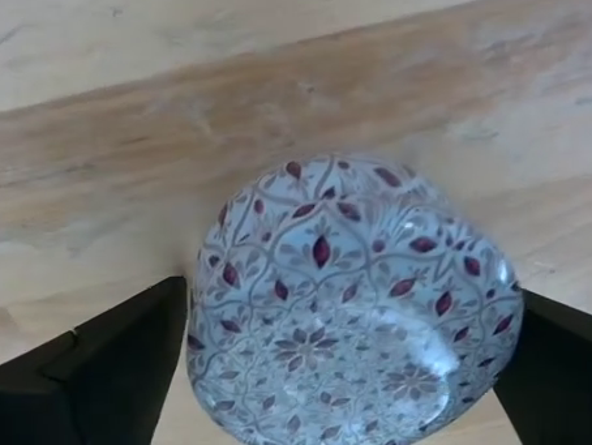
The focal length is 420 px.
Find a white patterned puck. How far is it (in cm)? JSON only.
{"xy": [355, 303], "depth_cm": 6.8}
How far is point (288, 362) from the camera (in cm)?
7.4
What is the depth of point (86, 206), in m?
0.107
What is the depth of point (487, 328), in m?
0.072
